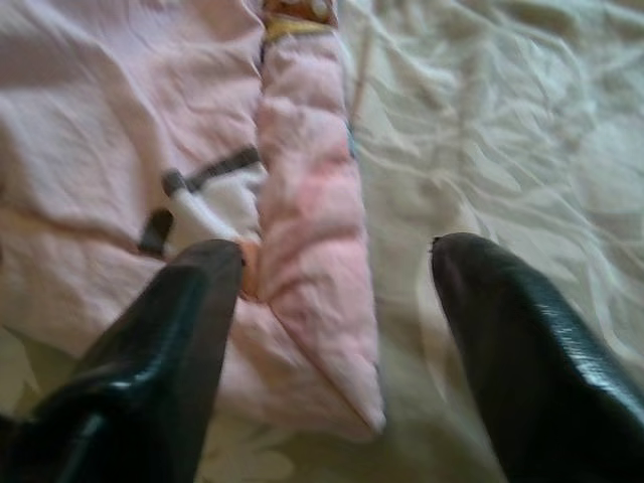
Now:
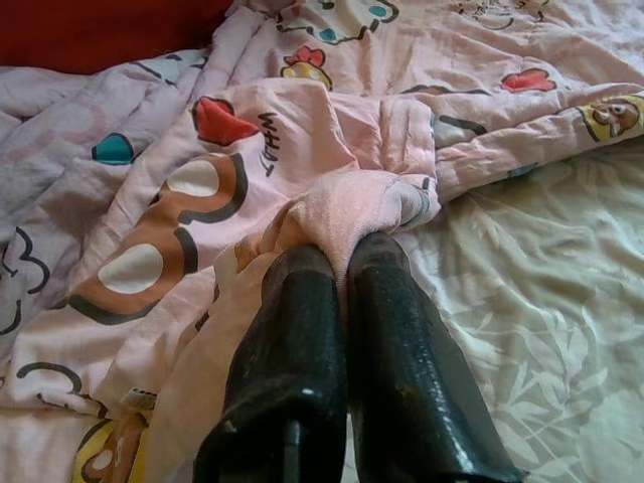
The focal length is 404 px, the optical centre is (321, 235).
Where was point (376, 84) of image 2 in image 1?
out of view
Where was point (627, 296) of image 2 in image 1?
[613, 23]
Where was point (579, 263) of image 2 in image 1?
out of view
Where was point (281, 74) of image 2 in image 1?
out of view
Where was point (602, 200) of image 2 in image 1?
out of view
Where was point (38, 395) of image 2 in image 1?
out of view
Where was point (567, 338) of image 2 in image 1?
[545, 68]
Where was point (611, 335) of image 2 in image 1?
[596, 66]
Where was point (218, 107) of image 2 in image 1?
out of view
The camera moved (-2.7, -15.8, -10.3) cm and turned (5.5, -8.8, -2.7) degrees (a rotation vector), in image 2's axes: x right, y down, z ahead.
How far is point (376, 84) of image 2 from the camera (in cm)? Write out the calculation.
In image 1: out of view, so can't triangulate
Depth by eye ≈ 49.2 cm
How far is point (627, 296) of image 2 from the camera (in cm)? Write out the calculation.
In image 1: (613, 23)
Lens distortion: small
Corrected for the turn = (613, 23) rotated by (-5.5, 8.8, 2.7) degrees = (713, 62)
Disparity in y = 62 − 296 = -234 px
Pixels from centre = 62 − 235 = -173 px
Depth = (focal length × move down − pixels from centre × move ahead) ÷ disparity = (404 × (-15.8) − (-173) × (-10.3)) ÷ (-234) = (-6383.2 − 1781.9) ÷ (-234) = -8165.1 ÷ (-234) = 34.9 cm
